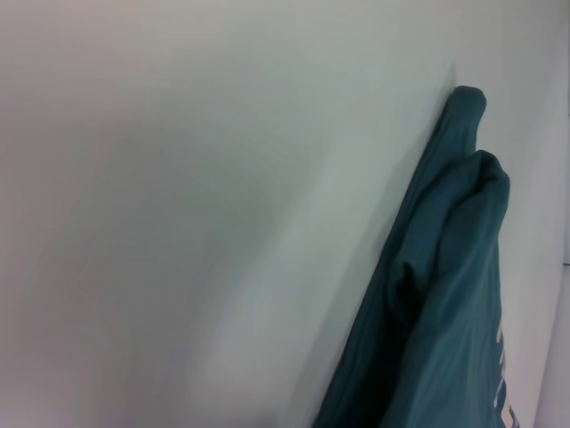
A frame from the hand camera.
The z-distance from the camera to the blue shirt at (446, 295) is 22.9 centimetres.
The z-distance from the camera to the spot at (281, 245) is 16.8 centimetres.
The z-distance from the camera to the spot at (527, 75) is 55.4 centimetres.
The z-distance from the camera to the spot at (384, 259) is 24.2 centimetres.
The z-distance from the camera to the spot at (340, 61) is 19.3 centimetres.
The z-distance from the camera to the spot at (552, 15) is 67.6 centimetres.
